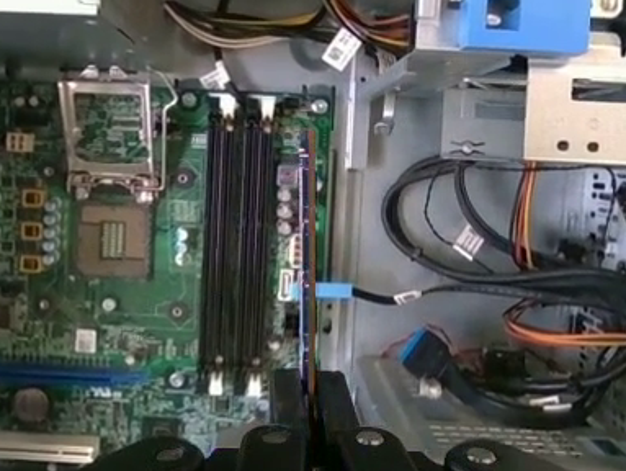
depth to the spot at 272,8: 35.7 cm
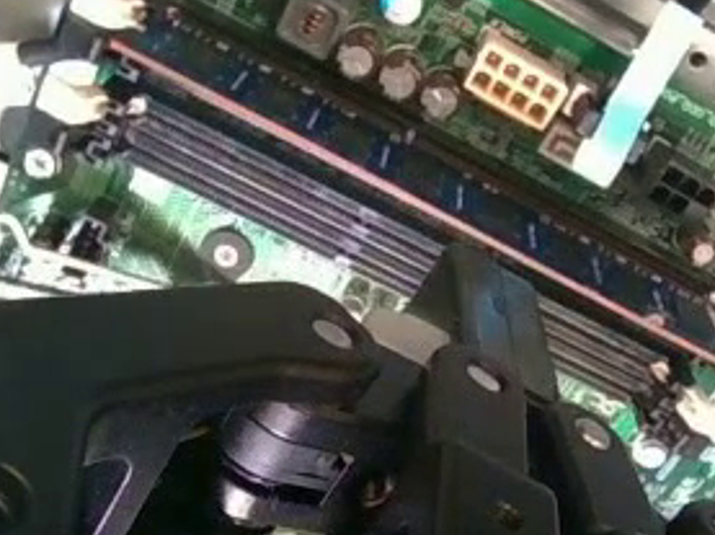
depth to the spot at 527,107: 20.1 cm
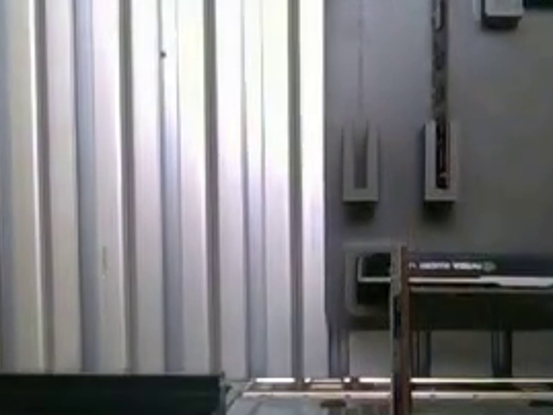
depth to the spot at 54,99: 40.0 cm
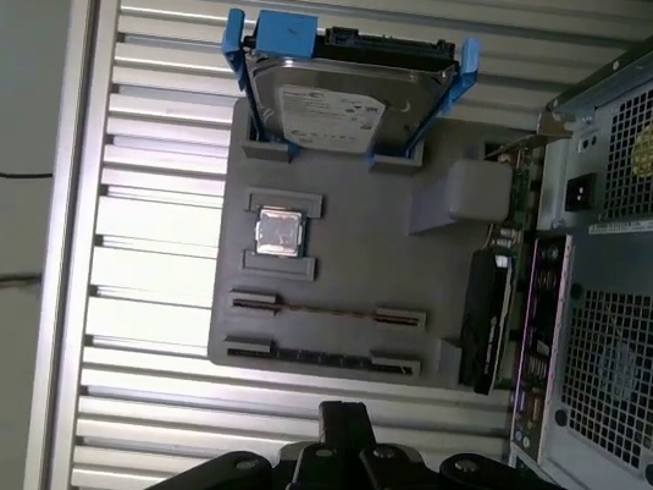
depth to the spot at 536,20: 39.1 cm
